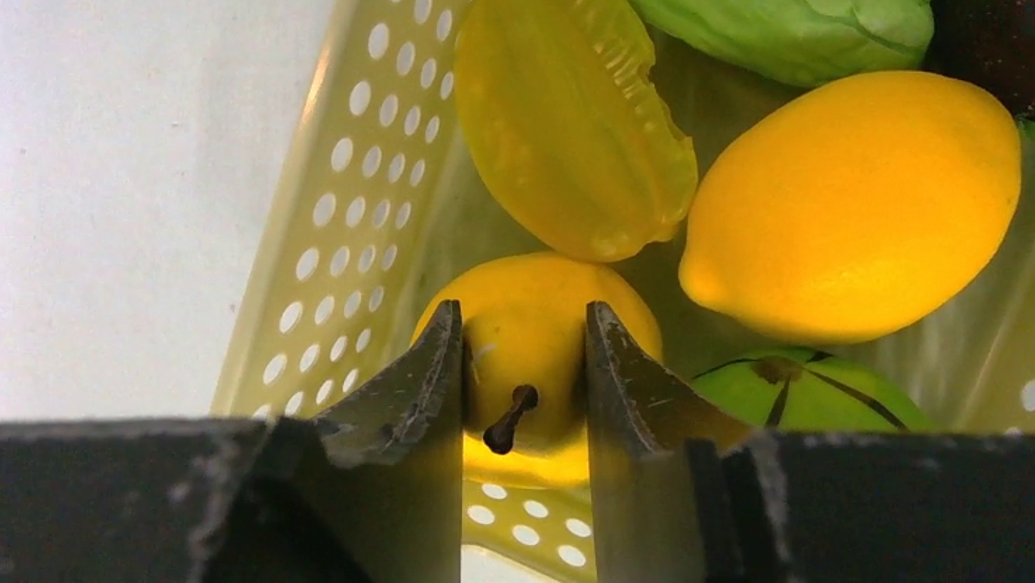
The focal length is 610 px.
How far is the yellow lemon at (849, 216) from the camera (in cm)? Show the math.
Physical span ≈ 6.7 cm
Edge pixels: (849, 77), (849, 342)
Span in pixels = 342 - 77 = 265 px
Depth = focal length · physical span / span in pixels = 610 · 6.7 / 265 = 15.4 cm
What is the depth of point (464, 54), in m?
0.177
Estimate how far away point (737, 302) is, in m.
0.156
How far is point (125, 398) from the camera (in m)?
0.249
